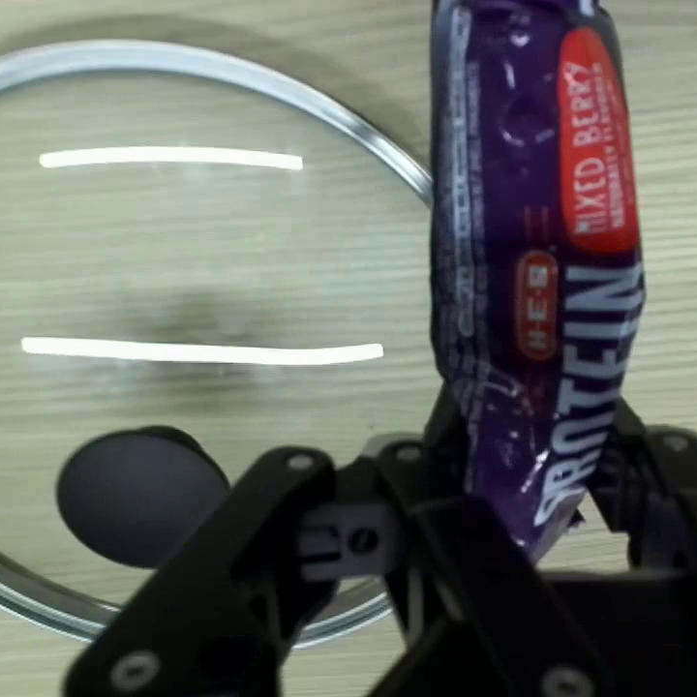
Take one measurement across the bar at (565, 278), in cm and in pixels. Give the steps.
Real span ≈ 3.7 cm
Opposite edges: (431, 280), (644, 278)
Apparent span = sqrt((644 - 431)^2 + (280 - 278)^2) = 213 px
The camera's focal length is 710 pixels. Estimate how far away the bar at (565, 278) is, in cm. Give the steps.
Distance from the camera = focal length * real span / apparent span = 710 * 3.7 / 213 = 12.3 cm
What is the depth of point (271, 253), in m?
0.273
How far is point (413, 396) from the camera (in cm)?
30.4
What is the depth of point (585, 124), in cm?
11.8
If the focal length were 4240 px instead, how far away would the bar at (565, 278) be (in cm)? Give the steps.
Distance from the camera = focal length * real span / apparent span = 4240 * 3.7 / 213 = 73.7 cm
